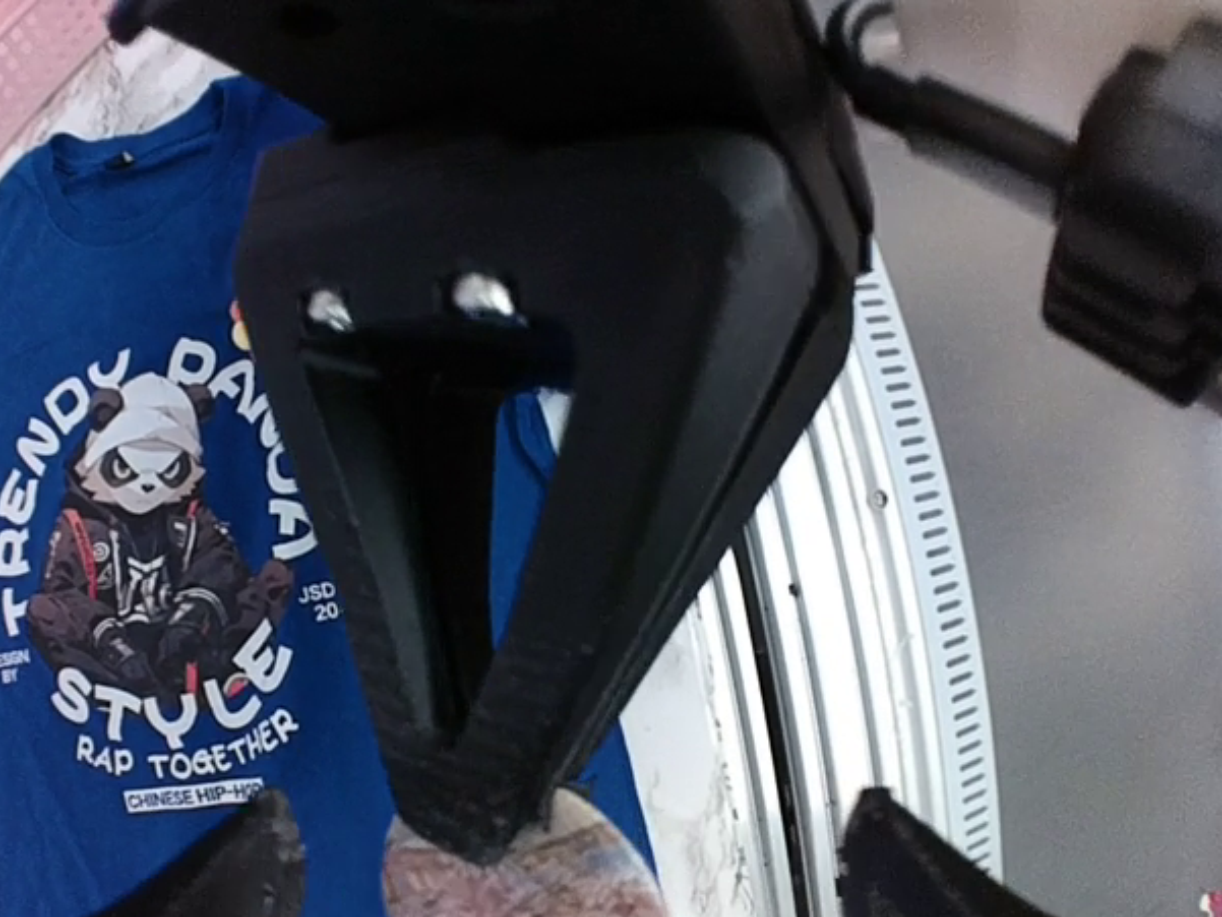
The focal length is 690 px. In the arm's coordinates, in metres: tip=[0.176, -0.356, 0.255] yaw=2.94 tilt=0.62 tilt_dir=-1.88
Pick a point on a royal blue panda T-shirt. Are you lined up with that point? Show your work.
Royal blue panda T-shirt: at (137, 661)
Spot straight below the gripper: (569, 835)
Offset right in the image ≈ -0.208 m
Offset up in the image ≈ -0.005 m (as if seen from straight overhead; perspective puts the point's pixel above the landing spot)
Image right, in the arm's axes = (cos(yaw), sin(yaw)) = (cos(2.94), sin(2.94)) = (-0.980, 0.200)
Image up, in the arm's axes = (-sin(yaw), cos(yaw)) = (-0.200, -0.980)
Move = offset right × image right + offset up × image up = -0.208 × (-0.980, 0.200) + (-0.005) × (-0.200, -0.980) = (0.205, -0.037) m
Goal = tip + move = (0.176, -0.356) + (0.205, -0.037) = (0.381, -0.393) m
Distance to move = √(0.205² + (-0.037)²) = 0.208 m
Lined up (within 0.02 m)? 0.208 ≥ 0.02, so no
